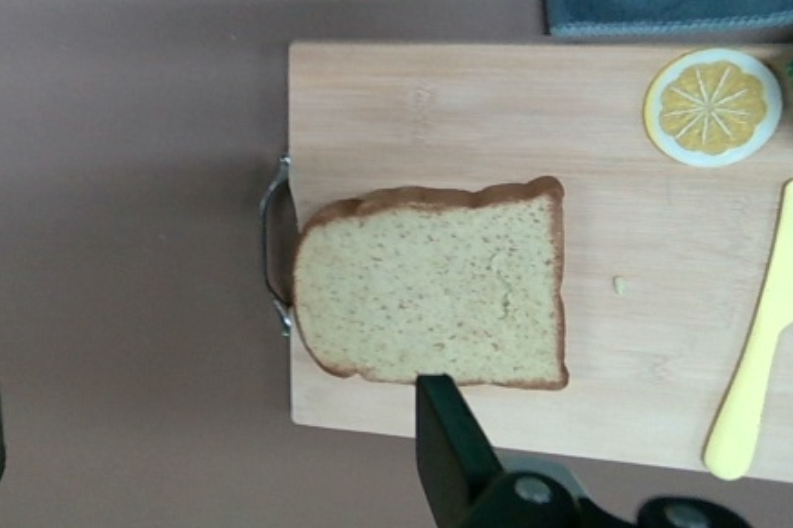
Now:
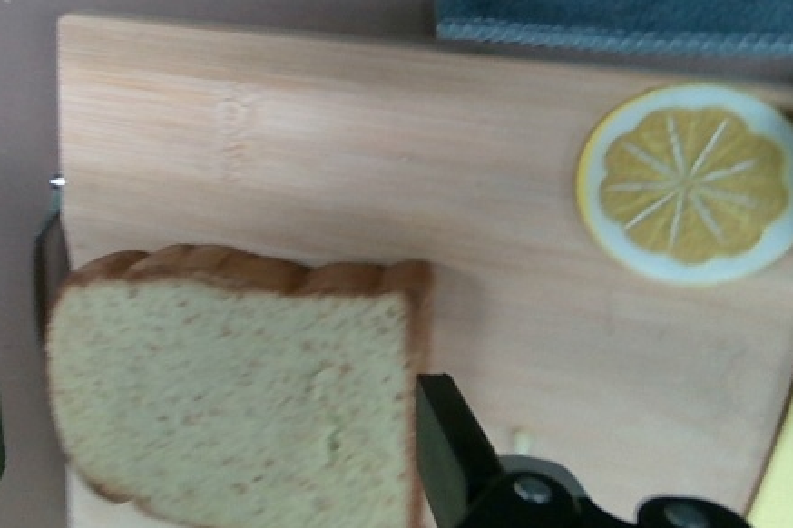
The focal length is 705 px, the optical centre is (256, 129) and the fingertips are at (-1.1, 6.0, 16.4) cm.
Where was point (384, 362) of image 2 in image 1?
[537, 241]
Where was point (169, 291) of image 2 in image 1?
[389, 218]
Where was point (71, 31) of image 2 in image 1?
[300, 54]
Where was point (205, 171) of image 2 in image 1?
[400, 138]
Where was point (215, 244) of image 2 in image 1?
[406, 185]
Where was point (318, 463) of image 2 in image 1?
[495, 317]
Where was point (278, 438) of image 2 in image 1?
[467, 305]
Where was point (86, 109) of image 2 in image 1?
[310, 106]
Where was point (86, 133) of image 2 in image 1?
[310, 122]
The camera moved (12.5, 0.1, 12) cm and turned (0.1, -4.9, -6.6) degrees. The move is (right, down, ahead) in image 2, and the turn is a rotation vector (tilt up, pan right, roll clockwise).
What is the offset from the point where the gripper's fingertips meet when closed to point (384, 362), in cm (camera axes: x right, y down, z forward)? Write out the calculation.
In image 1: (537, 241)
Lens distortion: small
Without the rotation = (537, 241) rotated by (-0.1, 4.9, 6.6) degrees = (594, 283)
Disparity in x = 594 - 384 = 210 px
Pixels from centre = 594 - 256 = 338 px
Depth = (focal length * move right - pixels from centre * move ahead) / disparity = (705 * 12.5 - 338 * 12) / 210 = (8812.5 - 4056) / 210 = 4756.5 / 210 = 22.6 cm
Right of the camera = (x - centre x) * depth / focal length = (384 - 256) * 22.6 / 705 = 4.1 cm
Down from the camera = (y - centre y) * depth / focal length = (362 - 129) * 22.6 / 705 = 7.5 cm
Offset = (right, down, depth) - fingertips = (4.1, 7.5, 22.6) - (-1.1, 6.0, 16.4) = (5.2, 1.5, 6.2) cm
Is that point where the fingertips would close? no
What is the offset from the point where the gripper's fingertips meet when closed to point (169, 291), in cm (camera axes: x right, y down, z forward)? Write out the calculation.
In image 1: (389, 218)
Lens distortion: small
Without the rotation = (389, 218) rotated by (-0.1, 4.9, 6.6) degrees = (441, 239)
Disparity in x = 441 - 169 = 272 px
Pixels from centre = 441 - 256 = 185 px
Depth = (focal length * move right - pixels from centre * move ahead) / disparity = (705 * 12.5 - 185 * 12) / 272 = (8812.5 - 2220) / 272 = 6592.5 / 272 = 24.2 cm
Right of the camera = (x - centre x) * depth / focal length = (169 - 256) * 24.2 / 705 = -3.0 cm
Down from the camera = (y - centre y) * depth / focal length = (291 - 129) * 24.2 / 705 = 5.6 cm
Offset = (right, down, depth) - fingertips = (-3.0, 5.6, 24.2) - (-1.1, 6.0, 16.4) = (-1.9, -0.4, 7.8) cm
Is that point where the fingertips would close? no
